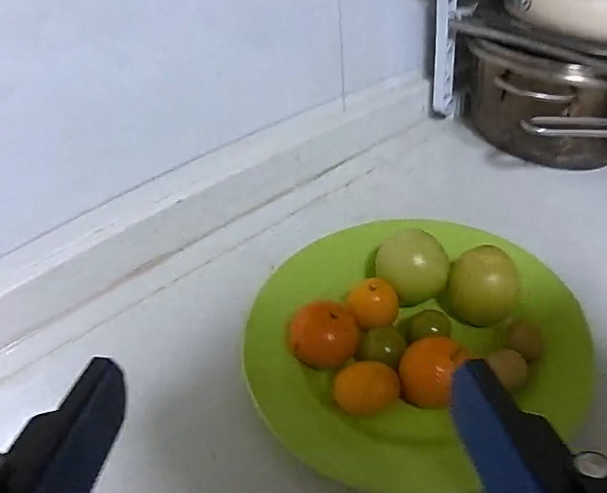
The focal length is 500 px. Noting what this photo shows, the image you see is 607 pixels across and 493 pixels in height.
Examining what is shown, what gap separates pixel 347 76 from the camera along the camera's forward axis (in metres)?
0.48

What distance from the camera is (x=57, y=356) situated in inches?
12.83

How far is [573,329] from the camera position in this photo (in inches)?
11.46

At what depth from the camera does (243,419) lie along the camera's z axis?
0.28 meters

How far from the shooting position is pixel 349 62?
469mm

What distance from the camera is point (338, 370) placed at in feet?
0.98

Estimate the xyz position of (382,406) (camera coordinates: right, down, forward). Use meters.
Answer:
(0.043, 0.088, 0.263)

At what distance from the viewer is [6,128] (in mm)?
281

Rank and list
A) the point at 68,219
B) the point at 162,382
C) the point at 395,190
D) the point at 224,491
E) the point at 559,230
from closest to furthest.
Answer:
the point at 224,491 → the point at 162,382 → the point at 68,219 → the point at 559,230 → the point at 395,190

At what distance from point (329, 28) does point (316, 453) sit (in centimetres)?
36.2

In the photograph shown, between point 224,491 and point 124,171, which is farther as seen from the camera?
point 124,171

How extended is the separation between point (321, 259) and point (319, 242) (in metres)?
0.02

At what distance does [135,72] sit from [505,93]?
34.8cm

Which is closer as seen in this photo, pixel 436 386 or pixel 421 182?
pixel 436 386

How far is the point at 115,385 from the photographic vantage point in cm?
10.2

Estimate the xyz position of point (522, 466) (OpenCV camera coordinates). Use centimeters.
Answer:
(3.6, 3.7, 7.2)

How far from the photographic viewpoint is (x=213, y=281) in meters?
0.38

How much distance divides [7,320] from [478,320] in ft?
1.09

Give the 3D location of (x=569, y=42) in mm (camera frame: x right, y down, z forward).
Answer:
(255, -190, 397)

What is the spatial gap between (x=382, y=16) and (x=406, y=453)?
41.1 centimetres

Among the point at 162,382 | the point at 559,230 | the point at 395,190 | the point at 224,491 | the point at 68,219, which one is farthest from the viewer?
the point at 395,190

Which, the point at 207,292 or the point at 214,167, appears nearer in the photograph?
the point at 207,292

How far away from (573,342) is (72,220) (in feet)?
1.18
